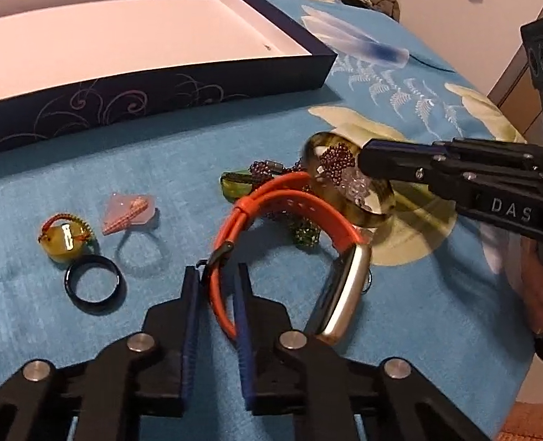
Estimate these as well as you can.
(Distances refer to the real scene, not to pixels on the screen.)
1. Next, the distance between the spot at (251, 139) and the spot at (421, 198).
4.7 in
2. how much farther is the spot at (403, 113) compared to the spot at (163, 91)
4.6 in
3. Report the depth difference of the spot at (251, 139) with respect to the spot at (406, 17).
-48.8 in
